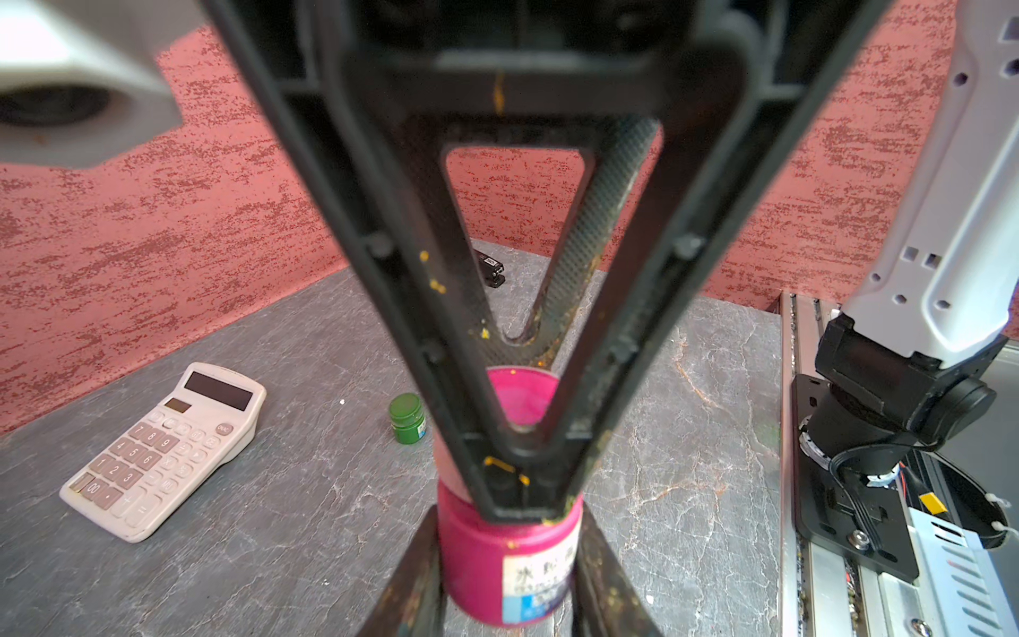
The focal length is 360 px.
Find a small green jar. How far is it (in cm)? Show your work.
Location: (406, 417)
Edges: (402, 394), (413, 443)
Size in the image = √((413 - 402)² + (443 - 394)²) = 50 px
Actual size ≈ 4.8 cm
Distance from the camera = focal length · actual size / size in the image = 360 · 4.8 / 50 = 34.6 cm
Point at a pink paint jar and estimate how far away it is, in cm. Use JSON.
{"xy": [510, 556], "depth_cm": 6.6}
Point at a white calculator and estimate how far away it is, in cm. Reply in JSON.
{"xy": [165, 449], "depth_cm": 34.2}
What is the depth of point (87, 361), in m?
0.455
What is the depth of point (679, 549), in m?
0.285
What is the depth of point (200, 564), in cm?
28.1
